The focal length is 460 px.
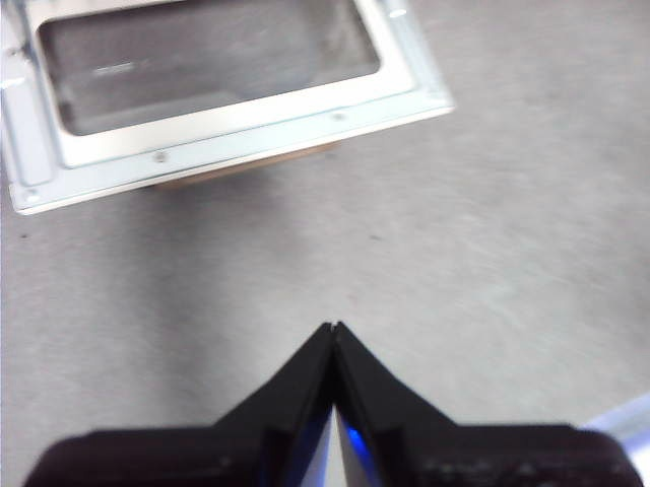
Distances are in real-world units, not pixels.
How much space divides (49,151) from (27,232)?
2.49 inches

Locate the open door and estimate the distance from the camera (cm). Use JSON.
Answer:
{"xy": [213, 91], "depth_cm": 36.1}

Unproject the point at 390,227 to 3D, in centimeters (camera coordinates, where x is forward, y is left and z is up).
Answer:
(35.8, -4.5, 1.3)

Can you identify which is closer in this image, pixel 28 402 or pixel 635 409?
pixel 28 402

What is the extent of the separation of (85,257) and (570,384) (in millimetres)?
362

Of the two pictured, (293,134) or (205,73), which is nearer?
(293,134)

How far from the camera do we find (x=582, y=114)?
0.42 m

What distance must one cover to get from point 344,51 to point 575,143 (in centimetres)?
21.7

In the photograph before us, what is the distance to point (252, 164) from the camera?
35.1cm

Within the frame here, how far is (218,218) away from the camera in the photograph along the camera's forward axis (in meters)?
0.34

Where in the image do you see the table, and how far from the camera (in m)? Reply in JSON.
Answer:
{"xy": [457, 223], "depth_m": 0.369}

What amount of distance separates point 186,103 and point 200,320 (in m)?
0.17

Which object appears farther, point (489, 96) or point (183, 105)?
point (489, 96)

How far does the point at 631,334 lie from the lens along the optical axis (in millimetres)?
371

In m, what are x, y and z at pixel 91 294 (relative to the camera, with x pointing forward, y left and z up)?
(0.308, 0.160, -0.034)

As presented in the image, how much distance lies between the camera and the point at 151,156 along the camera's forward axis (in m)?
0.29

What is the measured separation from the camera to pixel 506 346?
0.35 metres

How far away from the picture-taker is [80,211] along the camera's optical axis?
32.1cm

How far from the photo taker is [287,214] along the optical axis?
1.136 ft
